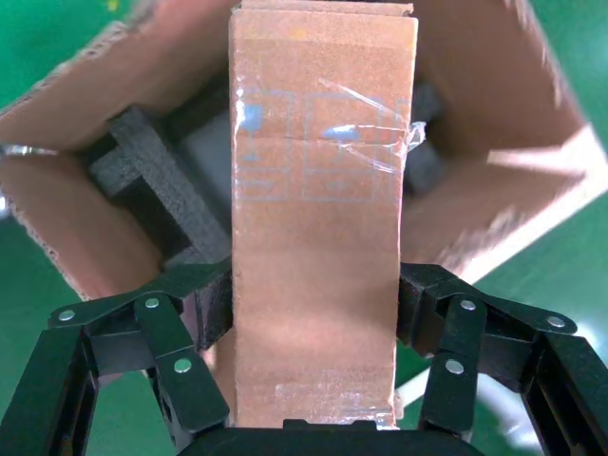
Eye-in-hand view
deeper of the spot at column 243, row 104 and the spot at column 573, row 25: the spot at column 573, row 25
Distance (the spot at column 406, row 317, the spot at column 126, row 32): 0.291 meters
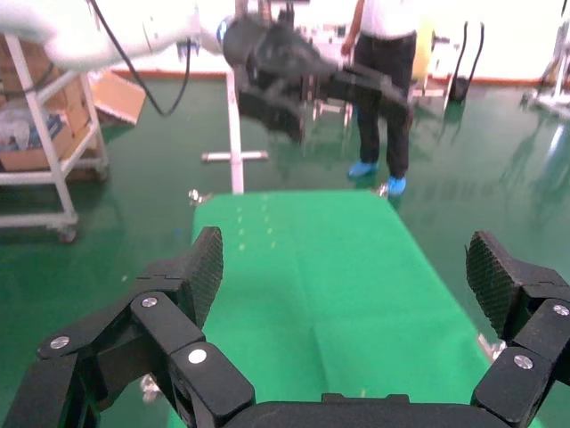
deeper of the spot at column 337, row 364 and the spot at column 88, row 352: the spot at column 337, row 364
Distance (the spot at column 51, row 236, the spot at column 432, row 395): 2.222 meters
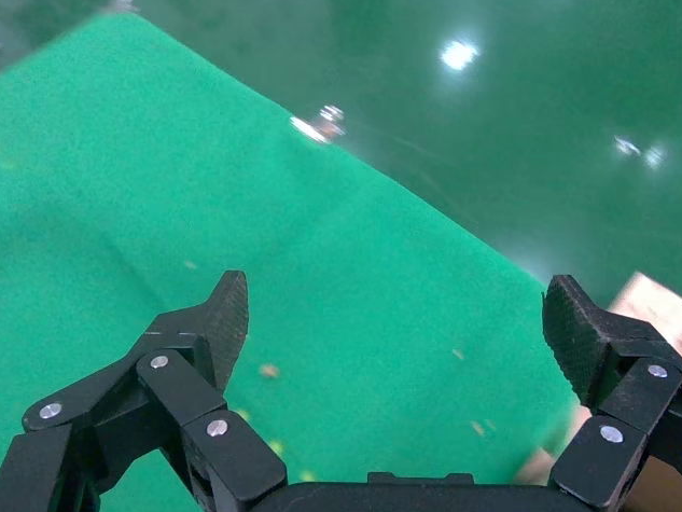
deeper of the spot at column 42, row 308 and the spot at column 592, row 142: the spot at column 42, row 308
Distance (the spot at column 272, row 125, the spot at column 234, row 195): 0.142 meters
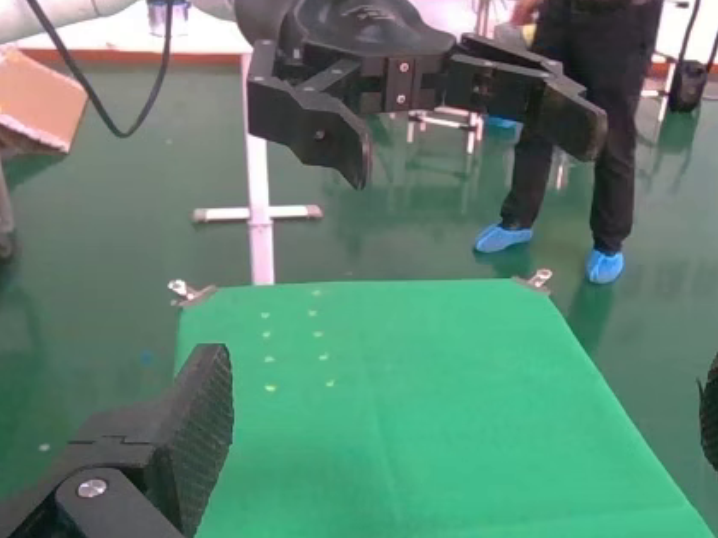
Distance (the spot at column 564, row 385, the spot at column 414, row 393): 0.216 meters
